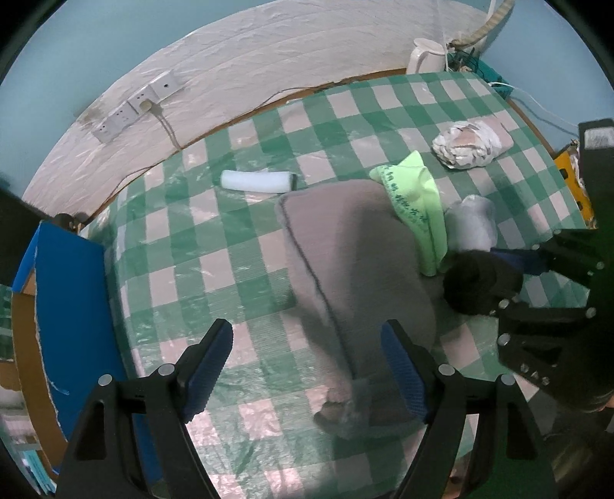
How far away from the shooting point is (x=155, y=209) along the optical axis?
0.721 feet

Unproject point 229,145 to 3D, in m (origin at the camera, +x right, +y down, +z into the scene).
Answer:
(-0.082, -0.122, 0.225)

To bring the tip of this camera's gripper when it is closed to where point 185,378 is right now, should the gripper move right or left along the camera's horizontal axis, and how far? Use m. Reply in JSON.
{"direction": "left", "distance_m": 0.040}

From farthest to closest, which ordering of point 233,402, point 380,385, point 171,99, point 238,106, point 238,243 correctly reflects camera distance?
point 238,106 > point 171,99 > point 238,243 > point 233,402 > point 380,385

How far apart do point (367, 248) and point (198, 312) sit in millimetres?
153

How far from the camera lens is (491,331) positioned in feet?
0.51

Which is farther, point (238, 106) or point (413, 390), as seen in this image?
point (238, 106)

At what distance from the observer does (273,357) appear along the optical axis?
18.0cm

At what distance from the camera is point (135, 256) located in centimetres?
20.4

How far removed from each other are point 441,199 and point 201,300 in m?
0.25

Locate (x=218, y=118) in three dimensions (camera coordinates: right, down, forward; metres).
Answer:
(-0.305, -0.489, 0.678)

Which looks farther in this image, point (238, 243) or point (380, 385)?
point (238, 243)

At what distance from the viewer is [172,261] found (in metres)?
0.20

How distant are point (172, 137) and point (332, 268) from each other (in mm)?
816

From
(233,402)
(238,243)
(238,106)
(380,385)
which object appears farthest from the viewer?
(238,106)

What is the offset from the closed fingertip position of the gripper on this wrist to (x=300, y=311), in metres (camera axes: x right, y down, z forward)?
(-0.004, 0.009, 0.060)

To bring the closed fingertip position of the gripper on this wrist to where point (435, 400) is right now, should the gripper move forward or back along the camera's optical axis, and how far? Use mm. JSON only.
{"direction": "back", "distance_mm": 73}

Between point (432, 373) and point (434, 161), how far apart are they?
0.23m

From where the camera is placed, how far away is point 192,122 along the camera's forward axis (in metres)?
0.64

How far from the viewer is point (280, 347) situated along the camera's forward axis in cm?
18.3

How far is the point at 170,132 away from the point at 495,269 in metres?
0.90

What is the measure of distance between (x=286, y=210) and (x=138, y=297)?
172 mm

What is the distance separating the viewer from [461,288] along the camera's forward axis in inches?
5.65

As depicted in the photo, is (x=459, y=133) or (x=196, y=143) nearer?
(x=459, y=133)

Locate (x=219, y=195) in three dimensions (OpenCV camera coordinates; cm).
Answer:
(-8.7, -6.3, 22.2)

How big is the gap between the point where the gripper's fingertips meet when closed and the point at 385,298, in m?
0.06

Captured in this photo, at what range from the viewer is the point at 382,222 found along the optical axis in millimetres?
172
